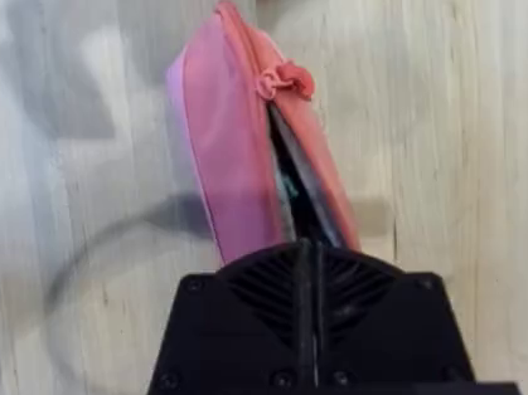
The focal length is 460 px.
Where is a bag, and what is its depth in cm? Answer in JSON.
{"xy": [241, 91], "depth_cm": 23.2}
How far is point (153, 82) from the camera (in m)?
0.311
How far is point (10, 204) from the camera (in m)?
0.303
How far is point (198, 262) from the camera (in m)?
0.325
